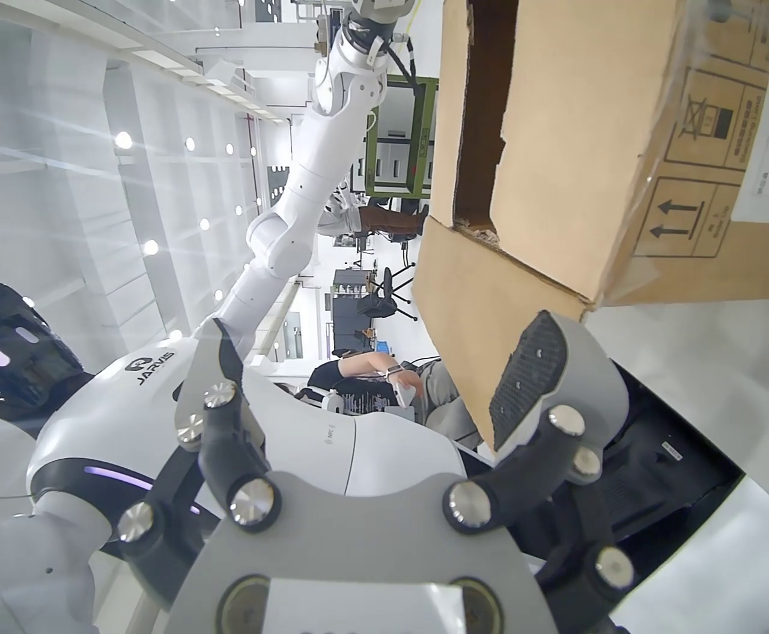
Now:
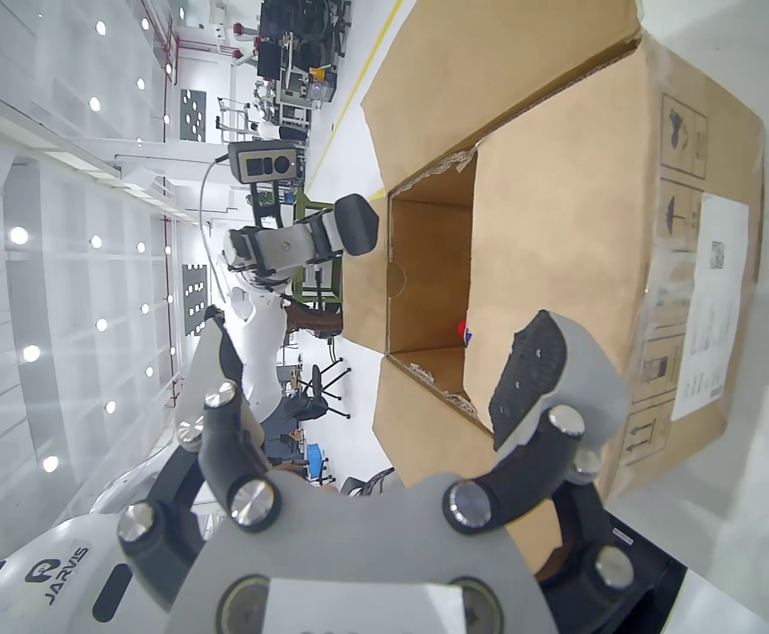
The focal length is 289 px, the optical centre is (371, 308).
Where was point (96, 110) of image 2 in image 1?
[173, 1]
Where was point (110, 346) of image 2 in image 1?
[214, 243]
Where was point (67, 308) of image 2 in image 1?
[175, 207]
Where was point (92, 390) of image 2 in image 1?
[203, 281]
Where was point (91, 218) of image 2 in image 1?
[183, 120]
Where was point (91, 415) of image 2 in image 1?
[204, 301]
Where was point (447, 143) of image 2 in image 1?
out of view
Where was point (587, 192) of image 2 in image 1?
out of view
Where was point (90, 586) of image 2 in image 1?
[175, 380]
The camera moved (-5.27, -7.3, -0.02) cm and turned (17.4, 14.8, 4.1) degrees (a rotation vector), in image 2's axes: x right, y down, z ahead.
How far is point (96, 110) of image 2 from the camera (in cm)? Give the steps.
Match in image 1: (173, 1)
Lens distortion: too large to triangulate
Depth ≈ 389.5 cm
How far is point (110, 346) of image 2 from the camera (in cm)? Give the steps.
Match in image 1: (214, 243)
Lens distortion: too large to triangulate
Depth ≈ 456.4 cm
